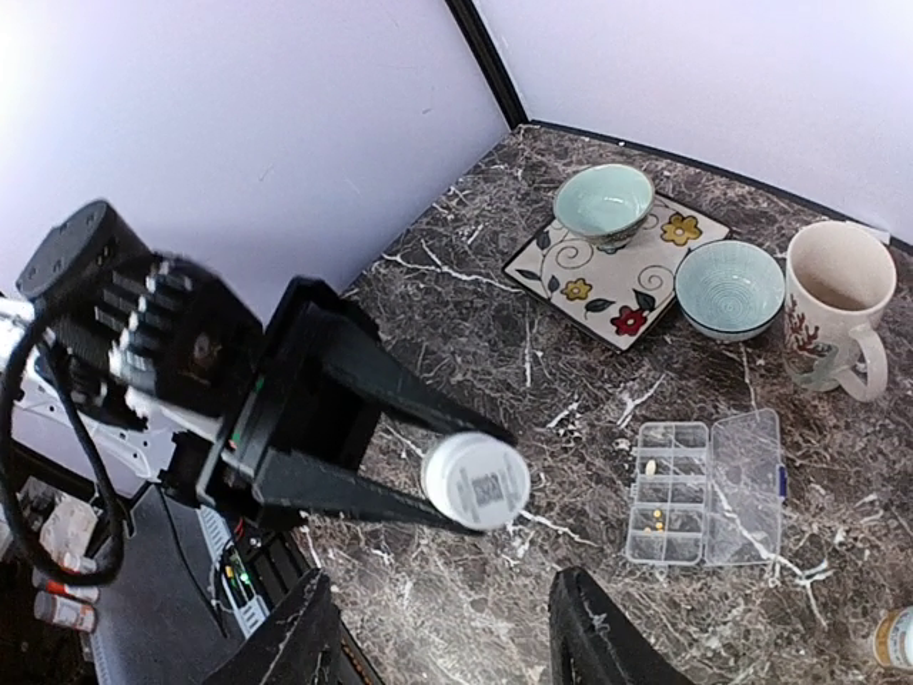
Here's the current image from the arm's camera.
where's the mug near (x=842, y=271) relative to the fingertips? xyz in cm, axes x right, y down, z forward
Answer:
33.3, -11.2, 21.7
